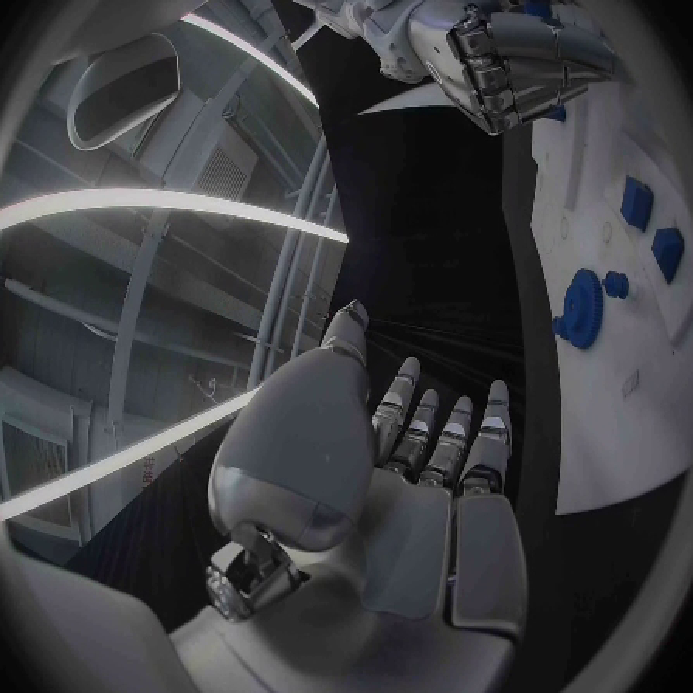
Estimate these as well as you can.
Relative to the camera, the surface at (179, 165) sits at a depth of 140.8 cm.
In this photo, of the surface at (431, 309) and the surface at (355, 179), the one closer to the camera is the surface at (431, 309).
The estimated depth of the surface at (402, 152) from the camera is 103.0 cm.
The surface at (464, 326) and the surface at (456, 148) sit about 76.2 cm from each other.
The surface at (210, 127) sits 154.7 cm from the camera.
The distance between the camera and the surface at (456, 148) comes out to 83.8 cm.
